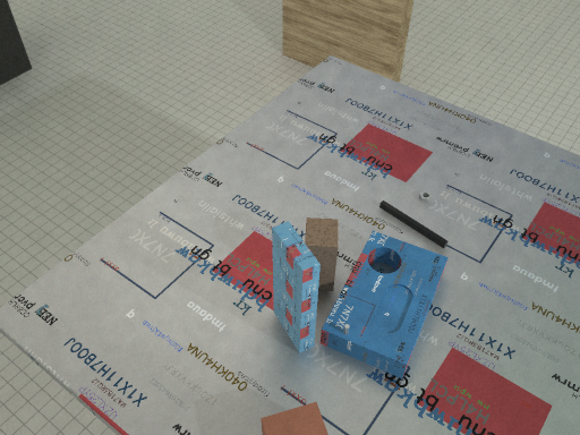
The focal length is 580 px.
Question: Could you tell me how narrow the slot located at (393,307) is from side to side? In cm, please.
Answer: About 4 cm

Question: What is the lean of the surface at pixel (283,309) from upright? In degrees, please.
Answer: About 0°

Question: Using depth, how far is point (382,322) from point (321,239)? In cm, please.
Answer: About 15 cm

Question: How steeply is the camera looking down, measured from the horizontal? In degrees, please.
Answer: About 47°

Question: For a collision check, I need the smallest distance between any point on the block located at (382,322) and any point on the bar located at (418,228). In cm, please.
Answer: About 5 cm

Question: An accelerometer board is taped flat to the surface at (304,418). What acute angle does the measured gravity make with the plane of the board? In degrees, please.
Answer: About 90°

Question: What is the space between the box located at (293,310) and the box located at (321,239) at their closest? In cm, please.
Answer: About 4 cm

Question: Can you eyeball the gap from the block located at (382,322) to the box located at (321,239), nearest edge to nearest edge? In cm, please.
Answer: About 2 cm

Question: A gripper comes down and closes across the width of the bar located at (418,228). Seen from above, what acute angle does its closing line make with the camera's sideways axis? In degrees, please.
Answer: About 47°

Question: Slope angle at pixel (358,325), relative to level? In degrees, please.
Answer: About 0°

